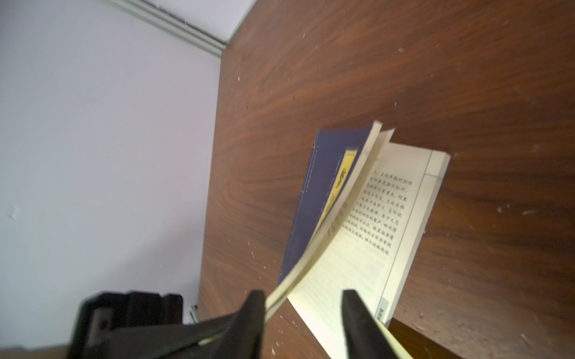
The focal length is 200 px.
depth at the surface at (384, 227):
16 centimetres.
camera-to-surface at (180, 246) distance:
57 centimetres.
dist the surface at (168, 126) to the surface at (180, 246):
32 centimetres.
line length the surface at (249, 317) to the surface at (154, 183):
58 centimetres.
the surface at (168, 126) or the surface at (249, 317) in front:
The surface at (249, 317).
